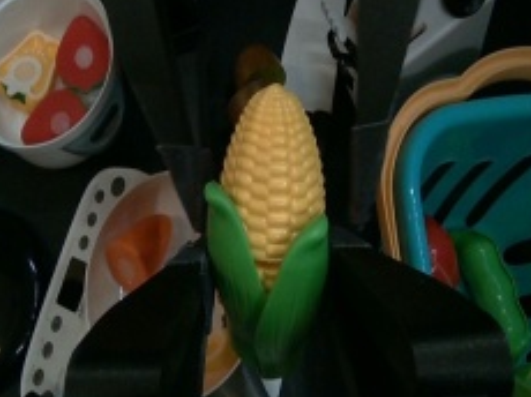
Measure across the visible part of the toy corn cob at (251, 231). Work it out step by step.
Actual size ~ 3.4 cm
Edge pixels: (208, 233), (325, 228)
Size in pixels = sqrt((325 - 208)**2 + (233 - 228)**2) = 117 px
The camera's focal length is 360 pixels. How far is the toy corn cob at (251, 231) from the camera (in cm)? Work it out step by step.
Depth = focal length * actual size / size in pixels = 360 * 3.4 / 117 = 10.5 cm
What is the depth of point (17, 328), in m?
0.28
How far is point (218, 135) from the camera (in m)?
0.33
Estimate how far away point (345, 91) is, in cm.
34.2
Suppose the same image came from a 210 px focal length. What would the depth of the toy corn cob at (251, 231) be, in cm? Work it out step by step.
Depth = focal length * actual size / size in pixels = 210 * 3.4 / 117 = 6.1 cm
